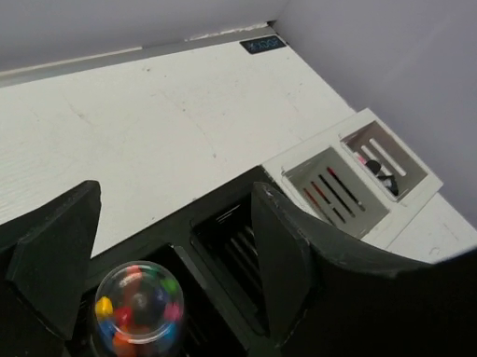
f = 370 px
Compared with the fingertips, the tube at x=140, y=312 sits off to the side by 1.5 centimetres to the left.
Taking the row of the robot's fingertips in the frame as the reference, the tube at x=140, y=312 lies below it.
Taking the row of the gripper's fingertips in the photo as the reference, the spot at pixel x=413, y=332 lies below it.
